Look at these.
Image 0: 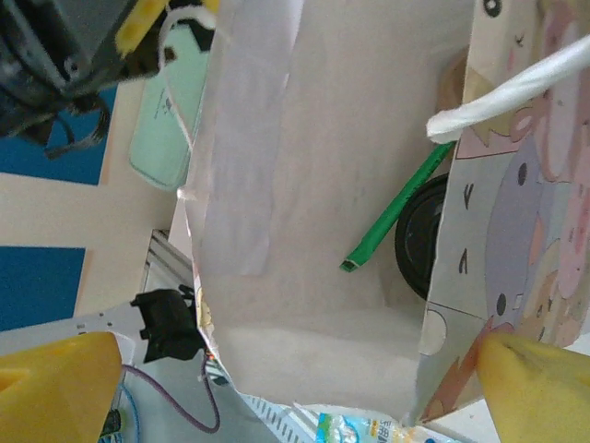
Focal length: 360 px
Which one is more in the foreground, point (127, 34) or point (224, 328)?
point (127, 34)
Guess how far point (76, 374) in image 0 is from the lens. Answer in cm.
approximately 7.8 centimeters
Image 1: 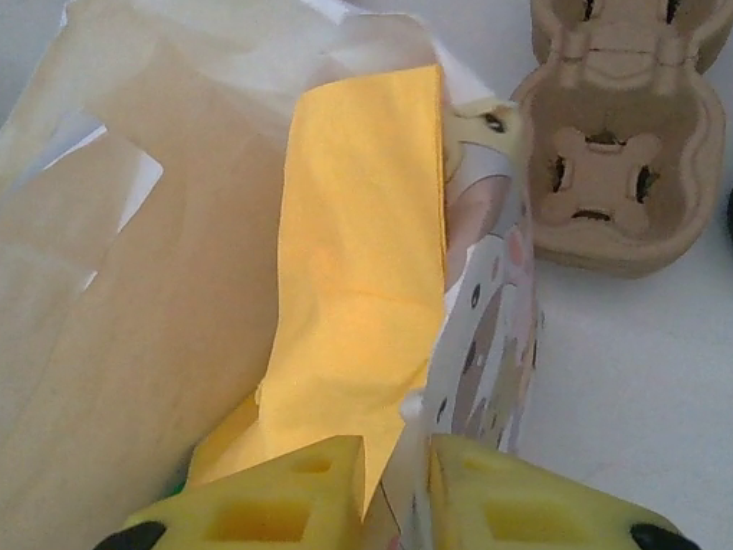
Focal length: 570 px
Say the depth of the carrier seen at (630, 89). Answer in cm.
approximately 27.9 centimeters
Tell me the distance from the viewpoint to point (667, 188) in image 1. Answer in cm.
approximately 28.0 centimeters
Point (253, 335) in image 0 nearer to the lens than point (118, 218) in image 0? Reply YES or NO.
YES
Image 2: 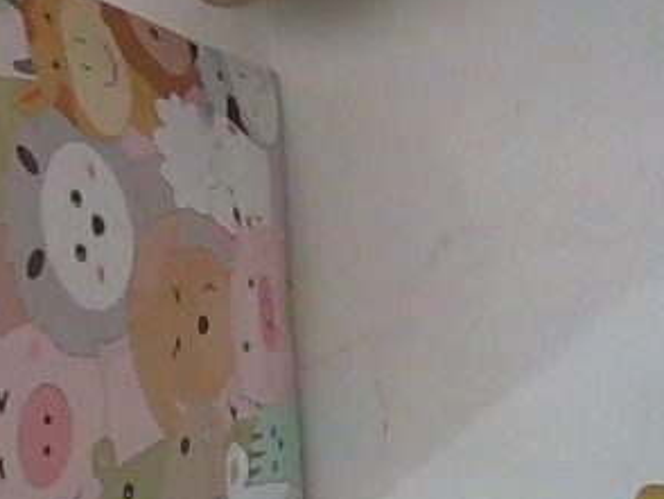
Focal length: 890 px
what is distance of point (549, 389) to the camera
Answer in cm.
approximately 33.3 centimeters
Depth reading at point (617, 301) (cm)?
approximately 32.5 centimeters
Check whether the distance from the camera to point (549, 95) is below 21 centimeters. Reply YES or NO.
NO
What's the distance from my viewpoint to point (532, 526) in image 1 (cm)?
approximately 7.2 centimeters
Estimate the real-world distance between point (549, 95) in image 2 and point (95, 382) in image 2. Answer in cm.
approximately 19.6 centimeters
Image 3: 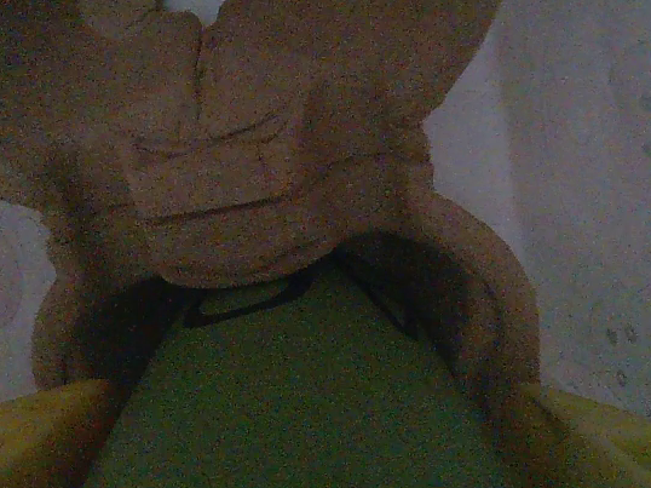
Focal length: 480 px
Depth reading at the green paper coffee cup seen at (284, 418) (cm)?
approximately 6.3 centimeters
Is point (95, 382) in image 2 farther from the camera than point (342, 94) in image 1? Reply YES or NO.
YES
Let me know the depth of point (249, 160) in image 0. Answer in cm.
approximately 18.3 centimeters
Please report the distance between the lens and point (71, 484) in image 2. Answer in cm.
approximately 23.5 centimeters
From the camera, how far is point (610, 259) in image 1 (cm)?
approximately 26.7 centimeters
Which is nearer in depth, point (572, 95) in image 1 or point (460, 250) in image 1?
point (460, 250) in image 1
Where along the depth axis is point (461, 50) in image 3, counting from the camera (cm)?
approximately 6.8 centimeters
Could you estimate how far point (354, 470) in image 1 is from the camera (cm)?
approximately 7.9 centimeters
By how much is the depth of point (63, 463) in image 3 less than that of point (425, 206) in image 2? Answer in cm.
29.5 centimeters
